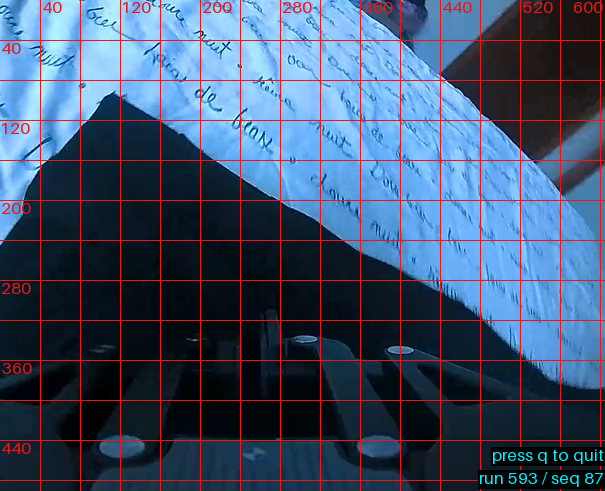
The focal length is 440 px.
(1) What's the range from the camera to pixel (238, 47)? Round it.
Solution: 14 inches from the camera.
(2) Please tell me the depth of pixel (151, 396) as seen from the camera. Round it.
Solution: Close to 3 inches.
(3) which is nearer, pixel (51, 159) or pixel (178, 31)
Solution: Pixel (51, 159), it seems.
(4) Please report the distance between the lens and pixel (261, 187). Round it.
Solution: 12 inches from the camera.
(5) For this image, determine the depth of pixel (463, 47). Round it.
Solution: About 87 inches.
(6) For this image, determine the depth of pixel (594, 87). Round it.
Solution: Approximately 82 inches.
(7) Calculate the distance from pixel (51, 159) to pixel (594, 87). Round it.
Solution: Roughly 111 inches.
